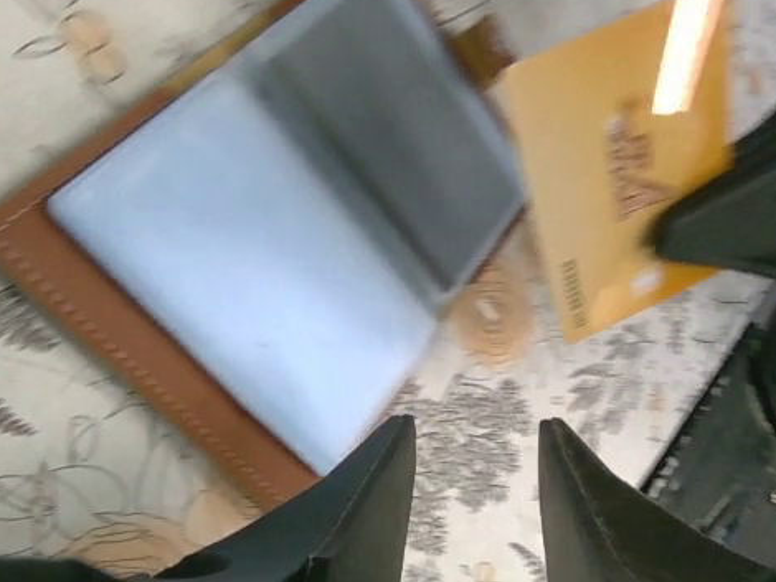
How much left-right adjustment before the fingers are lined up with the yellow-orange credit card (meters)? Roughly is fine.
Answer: 0.04 metres right
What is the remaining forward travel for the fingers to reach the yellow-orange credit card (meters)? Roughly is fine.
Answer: 0.06 metres
